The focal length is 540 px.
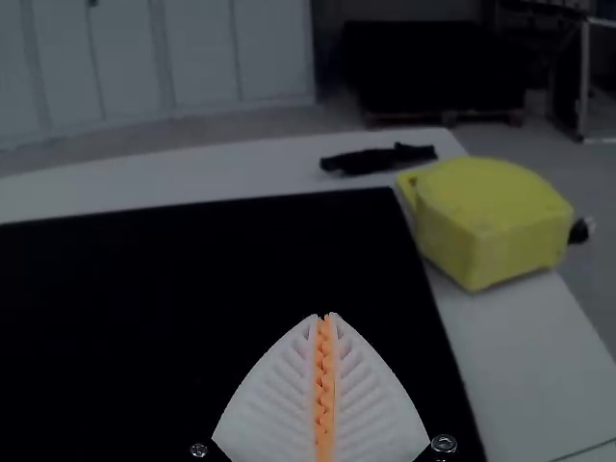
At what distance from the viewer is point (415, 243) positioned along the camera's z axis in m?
0.685

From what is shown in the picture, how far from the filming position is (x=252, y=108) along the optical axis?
3327mm

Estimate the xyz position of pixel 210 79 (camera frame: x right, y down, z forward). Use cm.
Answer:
(-66.5, -102.2, 318.8)

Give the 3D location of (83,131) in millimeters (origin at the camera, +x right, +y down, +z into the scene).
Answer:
(-1596, -752, 3274)

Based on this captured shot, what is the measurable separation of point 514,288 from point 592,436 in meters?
0.242

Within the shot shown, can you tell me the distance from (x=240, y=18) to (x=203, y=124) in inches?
28.17

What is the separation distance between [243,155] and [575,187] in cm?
210.8

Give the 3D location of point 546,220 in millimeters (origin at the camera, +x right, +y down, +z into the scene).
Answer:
(269, -23, 569)

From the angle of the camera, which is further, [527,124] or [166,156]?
[527,124]

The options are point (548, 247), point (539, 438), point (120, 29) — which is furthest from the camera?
point (120, 29)

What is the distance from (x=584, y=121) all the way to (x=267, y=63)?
2054 millimetres

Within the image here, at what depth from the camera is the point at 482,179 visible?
647mm

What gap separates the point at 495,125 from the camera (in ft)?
10.352

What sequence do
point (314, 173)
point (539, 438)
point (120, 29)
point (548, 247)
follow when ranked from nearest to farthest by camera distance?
1. point (539, 438)
2. point (548, 247)
3. point (314, 173)
4. point (120, 29)

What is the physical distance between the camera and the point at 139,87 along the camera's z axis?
3.167 meters

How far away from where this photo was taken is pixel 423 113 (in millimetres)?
3009

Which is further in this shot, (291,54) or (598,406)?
(291,54)

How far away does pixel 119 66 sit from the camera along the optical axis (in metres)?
3.074

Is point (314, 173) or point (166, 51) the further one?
point (166, 51)

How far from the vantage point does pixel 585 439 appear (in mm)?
410

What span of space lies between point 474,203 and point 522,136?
272.8 cm

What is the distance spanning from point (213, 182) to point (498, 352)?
0.558 metres

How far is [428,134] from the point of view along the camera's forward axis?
3.382ft
